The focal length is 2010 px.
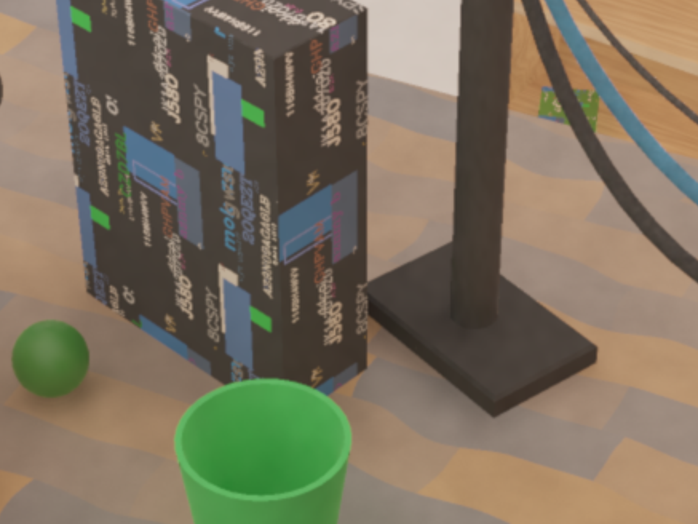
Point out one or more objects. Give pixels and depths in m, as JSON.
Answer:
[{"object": "ball", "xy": [50, 358], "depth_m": 1.006}, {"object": "box", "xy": [218, 147], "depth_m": 0.943}]

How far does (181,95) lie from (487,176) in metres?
0.159

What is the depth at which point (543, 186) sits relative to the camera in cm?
117.7

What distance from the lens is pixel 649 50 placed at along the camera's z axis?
2.229 meters

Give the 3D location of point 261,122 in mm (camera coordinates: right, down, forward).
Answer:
(-40, -63, 909)

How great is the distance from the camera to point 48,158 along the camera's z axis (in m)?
1.200

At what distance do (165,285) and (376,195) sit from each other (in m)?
0.182

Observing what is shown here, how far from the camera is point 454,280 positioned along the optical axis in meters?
1.040

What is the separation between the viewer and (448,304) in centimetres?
106.7

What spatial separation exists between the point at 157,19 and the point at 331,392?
8.70 inches

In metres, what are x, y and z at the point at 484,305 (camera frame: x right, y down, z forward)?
(0.070, 0.023, 1.043)

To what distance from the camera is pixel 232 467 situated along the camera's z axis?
0.924 metres

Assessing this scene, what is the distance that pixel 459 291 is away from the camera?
40.95 inches

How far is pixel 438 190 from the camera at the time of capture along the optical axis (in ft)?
3.849
